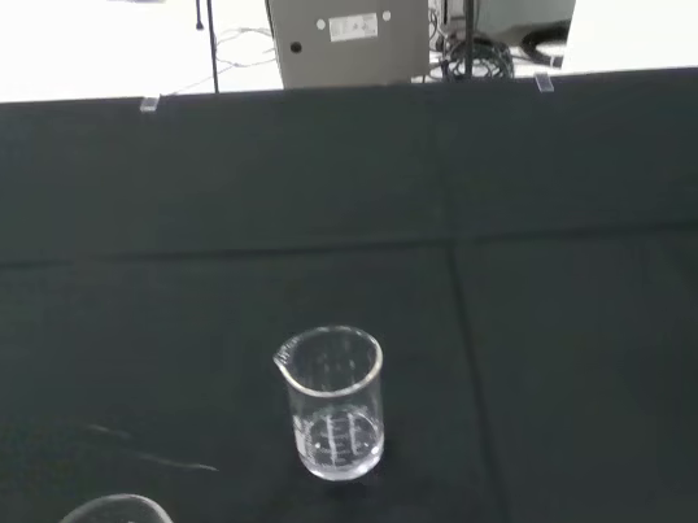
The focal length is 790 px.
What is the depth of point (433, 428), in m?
0.611
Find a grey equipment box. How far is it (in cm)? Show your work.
Position in the image: (344, 39)
Edges: (276, 44), (427, 44)
Size in the image = 427 - 276 = 151 px
True size ≈ 41.8 cm
Depth = focal length * true size / size in the image = 790 * 41.8 / 151 = 218.7 cm
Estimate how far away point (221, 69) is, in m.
2.560
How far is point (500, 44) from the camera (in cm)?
249.1
